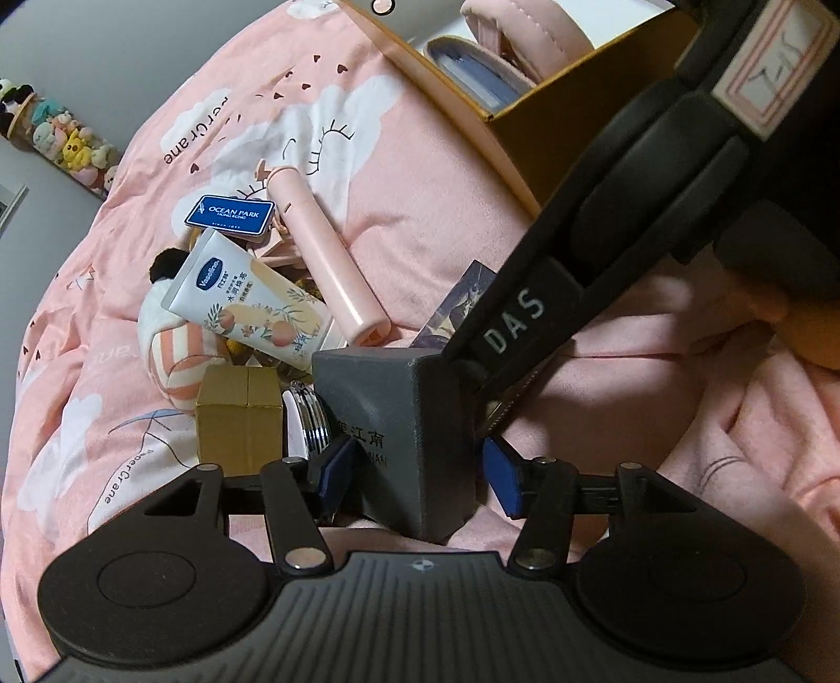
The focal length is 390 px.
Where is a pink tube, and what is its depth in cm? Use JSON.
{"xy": [351, 302], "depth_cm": 22.4}
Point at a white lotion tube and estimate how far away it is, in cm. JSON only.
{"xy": [223, 290], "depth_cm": 20.9}
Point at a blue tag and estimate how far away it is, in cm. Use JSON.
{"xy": [243, 219], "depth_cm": 24.5}
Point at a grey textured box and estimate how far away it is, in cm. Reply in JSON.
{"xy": [400, 402], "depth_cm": 12.9}
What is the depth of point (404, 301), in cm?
22.7
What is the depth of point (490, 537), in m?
0.14
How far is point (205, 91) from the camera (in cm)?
46.9
